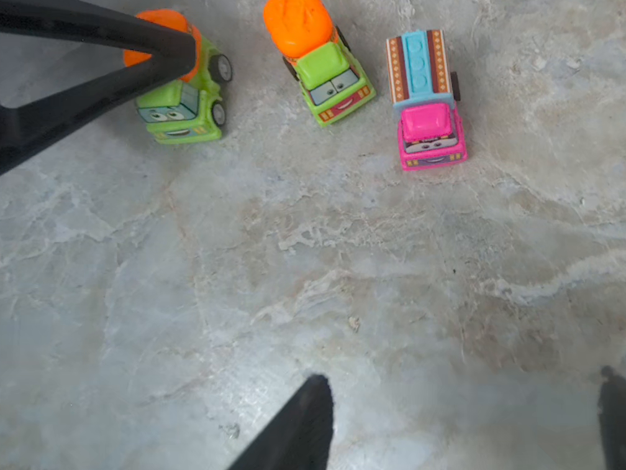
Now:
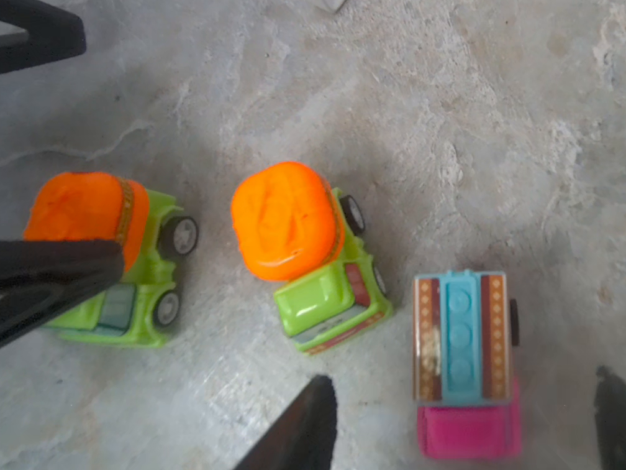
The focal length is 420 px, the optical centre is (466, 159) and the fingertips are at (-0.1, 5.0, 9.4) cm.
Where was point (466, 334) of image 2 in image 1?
[420, 62]
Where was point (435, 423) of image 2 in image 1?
[406, 114]
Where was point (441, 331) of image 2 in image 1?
[405, 63]
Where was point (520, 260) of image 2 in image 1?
[458, 57]
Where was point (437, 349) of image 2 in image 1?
[404, 73]
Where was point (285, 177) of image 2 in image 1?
out of view
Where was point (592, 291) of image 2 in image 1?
[507, 68]
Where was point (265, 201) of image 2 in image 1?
[285, 5]
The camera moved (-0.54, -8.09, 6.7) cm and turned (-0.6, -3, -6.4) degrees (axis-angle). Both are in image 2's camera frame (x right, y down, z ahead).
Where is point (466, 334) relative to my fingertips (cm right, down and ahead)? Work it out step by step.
In image 1: (420, 62)
Lens distortion: small
Corrected for the turn = (420, 62) rotated by (0.6, 3, 6.4) degrees = (453, 54)
Parallax in y = 54 - 334 = -280 px
Pixels from centre = 54 - 159 = -105 px
Depth = (focal length × move down - pixels from centre × move ahead) / parallax = (420 × (-8.09) - (-105) × 6.7) / (-280) = (-3397.8 - (-703.5)) / (-280) = -2694.3 / (-280) = 9.6 cm
Right of the camera ≈ 0.0 cm
Down from the camera ≈ 3.8 cm
Offset = (right, down, depth) - fingertips = (0.0, 3.8, 9.6) - (-0.1, 5.0, 9.4) = (0.1, -1.2, 0.2) cm
If I closed now, would that point be between the fingertips? maybe
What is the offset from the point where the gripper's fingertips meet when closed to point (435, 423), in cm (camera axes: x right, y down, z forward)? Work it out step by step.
In image 1: (406, 114)
Lens distortion: small
Corrected for the turn = (406, 114) rotated by (0.6, 3, 6.4) degrees = (434, 105)
Parallax in y = 105 - 423 = -318 px
Pixels from centre = 105 - 159 = -54 px
Depth = (focal length × move down - pixels from centre × move ahead) / parallax = (420 × (-8.09) - (-54) × 6.7) / (-318) = (-3397.8 - (-361.8)) / (-318) = -3036 / (-318) = 9.5 cm
Right of the camera ≈ -0.7 cm
Down from the camera ≈ 5.6 cm
Offset = (right, down, depth) - fingertips = (-0.7, 5.6, 9.5) - (-0.1, 5.0, 9.4) = (-0.6, 0.6, 0.1) cm
If I closed now, would that point be between the fingertips? yes
